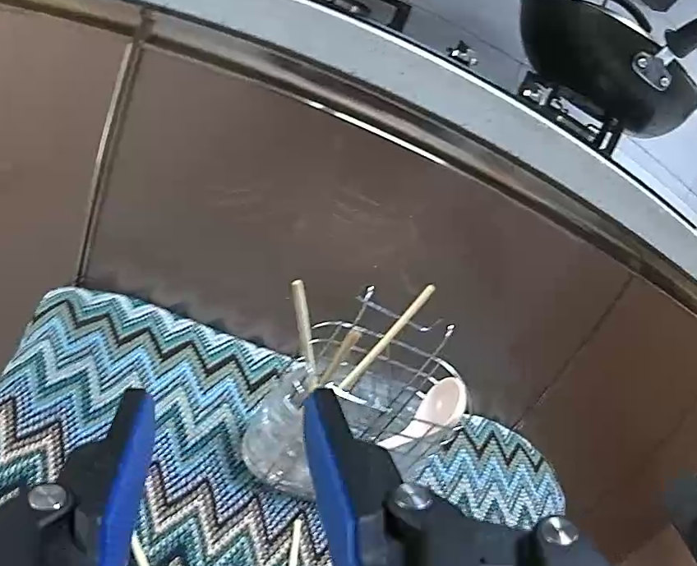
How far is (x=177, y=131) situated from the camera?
1.376ft

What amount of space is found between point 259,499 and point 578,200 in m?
0.404

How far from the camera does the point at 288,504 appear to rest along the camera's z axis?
1.272 ft

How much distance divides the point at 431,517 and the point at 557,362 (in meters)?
0.562

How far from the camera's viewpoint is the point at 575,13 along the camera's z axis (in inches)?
21.77

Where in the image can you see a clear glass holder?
(279, 448)

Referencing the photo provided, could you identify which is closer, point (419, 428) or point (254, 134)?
point (419, 428)

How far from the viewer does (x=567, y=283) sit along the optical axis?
20.42 inches

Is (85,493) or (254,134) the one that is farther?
(254,134)

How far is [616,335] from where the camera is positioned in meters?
0.560

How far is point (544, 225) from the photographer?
48.1cm

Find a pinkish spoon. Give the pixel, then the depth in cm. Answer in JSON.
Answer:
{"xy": [439, 407], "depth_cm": 38.7}

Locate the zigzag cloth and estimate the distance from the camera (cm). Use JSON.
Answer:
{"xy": [90, 374], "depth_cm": 38.7}

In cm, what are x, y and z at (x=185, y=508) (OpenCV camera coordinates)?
(-11.5, 17.2, 33.9)

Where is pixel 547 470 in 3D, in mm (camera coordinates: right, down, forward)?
(258, 227, 565)

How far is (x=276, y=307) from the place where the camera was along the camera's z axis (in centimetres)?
52.1

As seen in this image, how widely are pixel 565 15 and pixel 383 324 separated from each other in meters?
0.478

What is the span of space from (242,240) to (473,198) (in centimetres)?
22.5

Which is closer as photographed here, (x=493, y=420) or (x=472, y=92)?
(x=472, y=92)

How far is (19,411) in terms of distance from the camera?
31.4cm

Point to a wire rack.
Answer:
(402, 365)
